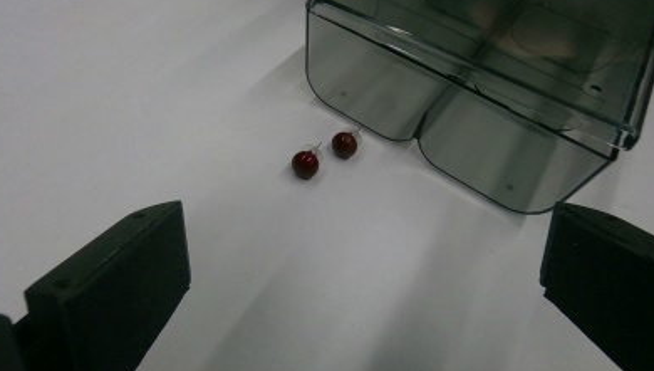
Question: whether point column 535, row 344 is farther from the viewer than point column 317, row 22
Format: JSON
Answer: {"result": false}

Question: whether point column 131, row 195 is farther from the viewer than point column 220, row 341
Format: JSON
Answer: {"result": true}

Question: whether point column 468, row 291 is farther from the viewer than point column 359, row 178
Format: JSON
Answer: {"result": false}

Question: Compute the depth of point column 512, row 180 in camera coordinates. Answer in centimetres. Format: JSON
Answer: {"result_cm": 13.8}

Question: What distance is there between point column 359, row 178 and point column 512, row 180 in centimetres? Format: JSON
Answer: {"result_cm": 6.0}

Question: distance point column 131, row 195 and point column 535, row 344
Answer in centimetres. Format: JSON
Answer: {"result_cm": 15.9}

